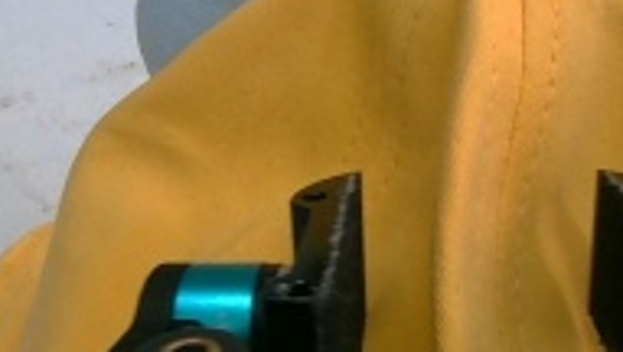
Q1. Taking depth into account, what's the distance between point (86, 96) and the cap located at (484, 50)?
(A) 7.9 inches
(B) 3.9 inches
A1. A

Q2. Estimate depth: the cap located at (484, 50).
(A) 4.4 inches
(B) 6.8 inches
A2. A

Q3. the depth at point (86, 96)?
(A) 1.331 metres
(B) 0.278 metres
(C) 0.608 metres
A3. B

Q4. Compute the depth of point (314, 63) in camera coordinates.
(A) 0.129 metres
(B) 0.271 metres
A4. A

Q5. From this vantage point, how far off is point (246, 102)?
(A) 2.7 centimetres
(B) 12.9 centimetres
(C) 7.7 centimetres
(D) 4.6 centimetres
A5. B

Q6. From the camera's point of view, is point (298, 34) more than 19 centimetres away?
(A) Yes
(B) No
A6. B

